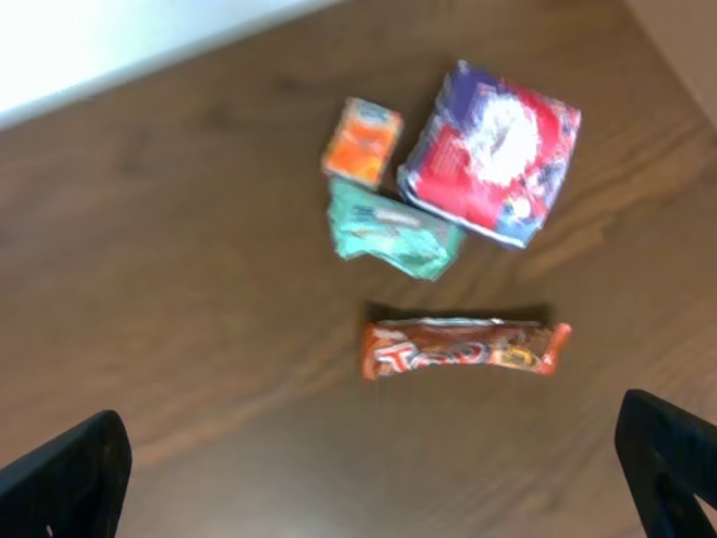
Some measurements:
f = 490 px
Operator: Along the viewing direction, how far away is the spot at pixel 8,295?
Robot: I'd say 41.4cm.
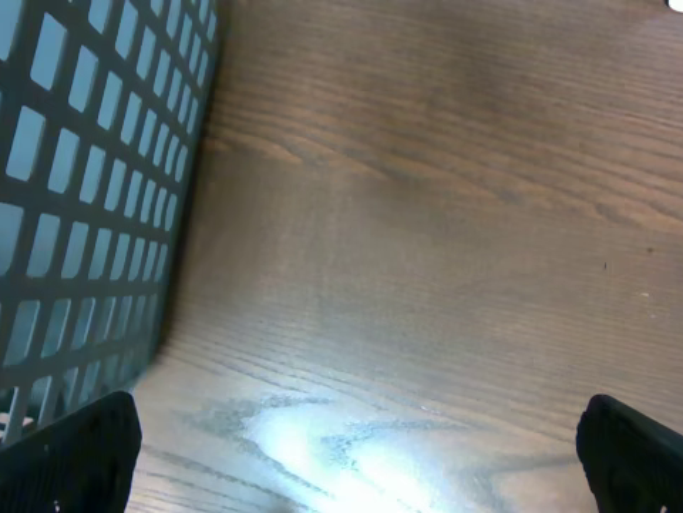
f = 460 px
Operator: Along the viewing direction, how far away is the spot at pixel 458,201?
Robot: I'd say 37.3cm.
